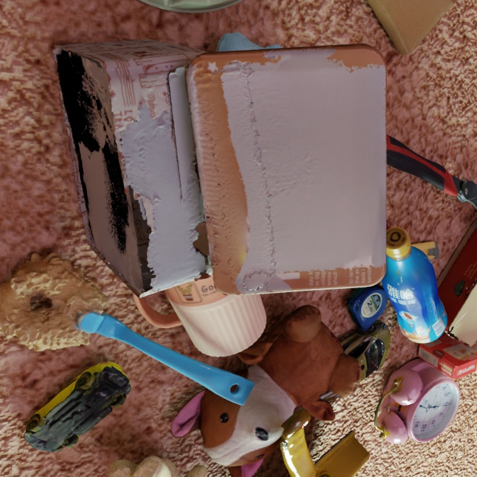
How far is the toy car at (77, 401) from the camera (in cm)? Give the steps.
Opposite edges: (32, 447), (122, 371)
True size ~ 11.0 cm
Size in the image = sqrt((122 - 32)**2 + (447 - 371)**2) = 118 px
Focal length ~ 610 px
Depth = focal length * true size / size in the image = 610 * 11.0 / 118 = 56.9 cm
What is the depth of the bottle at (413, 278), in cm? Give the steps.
Opposite edges: (402, 228), (417, 343)
True size ~ 14.1 cm
Size in the image = sqrt((417 - 402)**2 + (343 - 228)**2) = 116 px
Depth = focal length * true size / size in the image = 610 * 14.1 / 116 = 74.1 cm
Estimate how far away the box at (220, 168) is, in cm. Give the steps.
Opposite edges: (74, 166), (387, 166)
True size ~ 23.2 cm
Size in the image = 387 - 74 = 313 px
Depth = focal length * true size / size in the image = 610 * 23.2 / 313 = 45.2 cm
